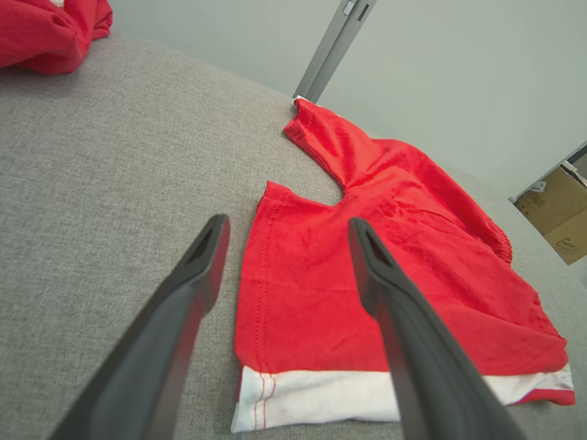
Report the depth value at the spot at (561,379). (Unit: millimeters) 229
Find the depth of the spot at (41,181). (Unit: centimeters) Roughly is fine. 15
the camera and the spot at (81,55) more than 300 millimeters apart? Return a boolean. false
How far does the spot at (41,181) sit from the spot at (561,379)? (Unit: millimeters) 377
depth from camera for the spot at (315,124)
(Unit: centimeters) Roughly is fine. 32
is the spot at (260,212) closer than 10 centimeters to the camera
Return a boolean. false
